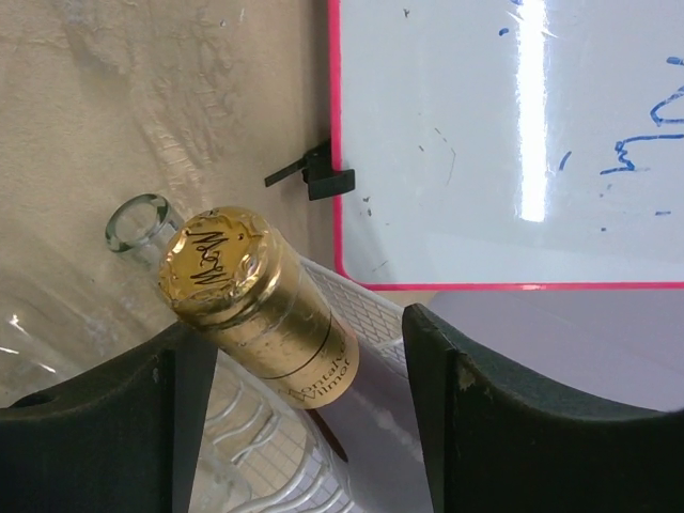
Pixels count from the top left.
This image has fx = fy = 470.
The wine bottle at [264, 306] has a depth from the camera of 10 centimetres.
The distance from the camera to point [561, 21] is 24 centimetres.
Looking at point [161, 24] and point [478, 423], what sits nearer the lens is point [478, 423].
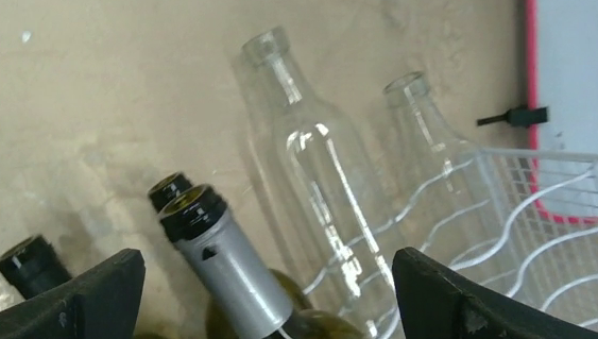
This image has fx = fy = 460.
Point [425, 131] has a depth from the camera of 38 centimetres.
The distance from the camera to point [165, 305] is 33 centimetres.
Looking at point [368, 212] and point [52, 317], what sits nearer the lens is point [52, 317].
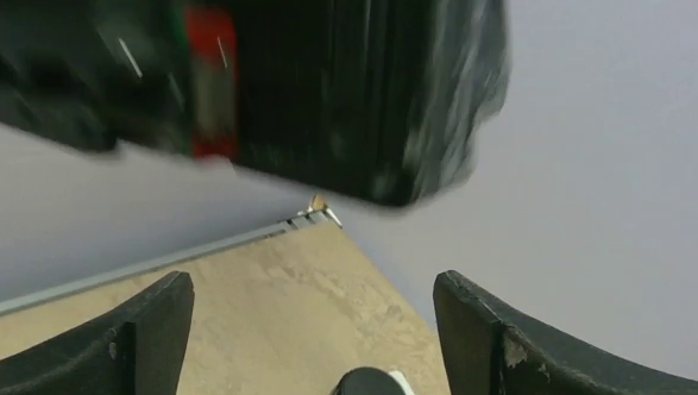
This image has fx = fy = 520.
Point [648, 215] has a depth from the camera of 41 centimetres.
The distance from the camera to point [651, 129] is 40 centimetres.
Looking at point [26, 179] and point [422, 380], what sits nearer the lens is point [26, 179].
